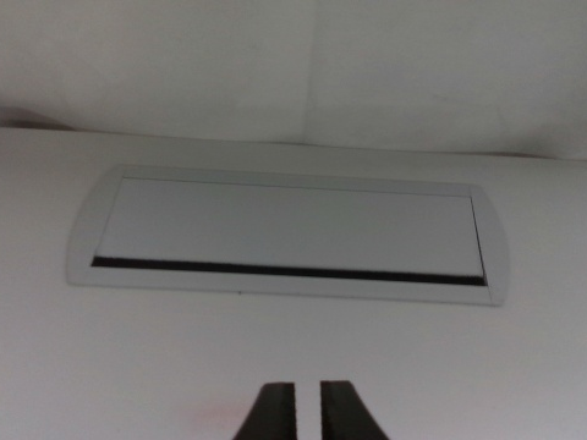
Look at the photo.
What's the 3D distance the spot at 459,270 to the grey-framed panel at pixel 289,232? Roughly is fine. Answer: 14 cm
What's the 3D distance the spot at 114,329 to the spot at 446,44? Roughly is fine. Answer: 32 cm
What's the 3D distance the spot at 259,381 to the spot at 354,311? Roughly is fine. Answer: 9 cm
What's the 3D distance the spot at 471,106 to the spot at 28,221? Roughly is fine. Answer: 39 cm
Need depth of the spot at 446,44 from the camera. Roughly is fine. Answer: 42 cm
